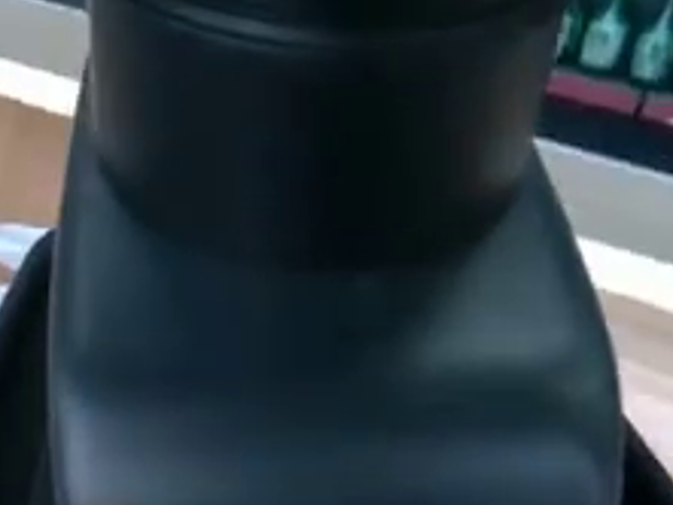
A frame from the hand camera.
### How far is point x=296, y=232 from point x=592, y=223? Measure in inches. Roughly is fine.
14 in.

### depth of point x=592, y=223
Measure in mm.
419 mm.

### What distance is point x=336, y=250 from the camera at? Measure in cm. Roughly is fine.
7 cm.

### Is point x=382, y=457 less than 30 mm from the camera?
No.

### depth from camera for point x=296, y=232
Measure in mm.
68 mm.

